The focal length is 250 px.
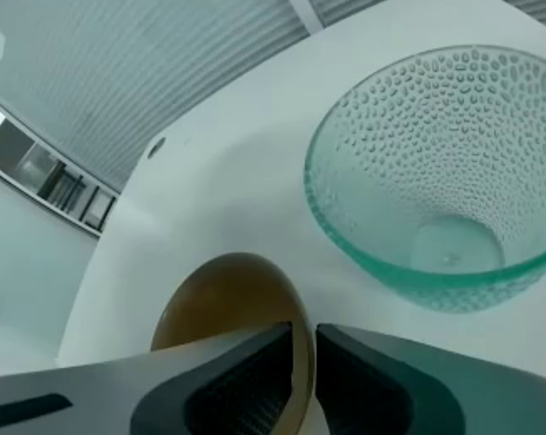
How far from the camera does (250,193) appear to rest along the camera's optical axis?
25.8 centimetres

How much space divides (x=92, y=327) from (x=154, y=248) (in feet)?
0.605

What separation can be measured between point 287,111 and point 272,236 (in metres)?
0.175

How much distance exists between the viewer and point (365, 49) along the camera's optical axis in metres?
0.271

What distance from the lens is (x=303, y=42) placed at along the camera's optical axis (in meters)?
0.403

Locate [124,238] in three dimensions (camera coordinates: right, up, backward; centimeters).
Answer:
(-26.2, -3.9, -42.2)

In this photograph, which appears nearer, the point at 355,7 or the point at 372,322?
the point at 372,322

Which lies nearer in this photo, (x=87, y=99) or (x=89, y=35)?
(x=89, y=35)

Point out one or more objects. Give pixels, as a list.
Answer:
- glass bowl (461,173)

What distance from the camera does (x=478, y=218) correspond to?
0.113 m

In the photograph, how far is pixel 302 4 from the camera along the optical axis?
393mm

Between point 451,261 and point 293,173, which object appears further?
point 293,173

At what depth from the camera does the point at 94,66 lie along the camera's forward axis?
0.587 metres

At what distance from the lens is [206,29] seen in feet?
1.611

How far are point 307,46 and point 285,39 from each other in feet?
0.487

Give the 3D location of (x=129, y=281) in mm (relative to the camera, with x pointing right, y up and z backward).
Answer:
(-202, -92, -335)

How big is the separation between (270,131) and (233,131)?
0.089 meters

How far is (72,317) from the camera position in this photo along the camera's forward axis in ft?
1.396
